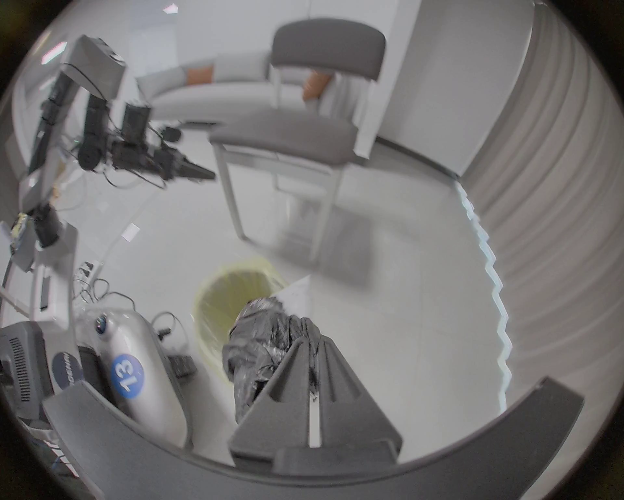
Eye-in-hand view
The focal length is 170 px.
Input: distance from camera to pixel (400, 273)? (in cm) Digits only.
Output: 71.1
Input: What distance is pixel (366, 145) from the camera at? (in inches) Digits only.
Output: 41.7
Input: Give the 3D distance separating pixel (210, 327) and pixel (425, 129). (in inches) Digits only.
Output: 84.5
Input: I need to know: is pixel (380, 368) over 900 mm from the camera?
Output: no
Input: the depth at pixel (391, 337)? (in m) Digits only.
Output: 0.550
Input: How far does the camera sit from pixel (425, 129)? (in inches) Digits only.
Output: 49.2
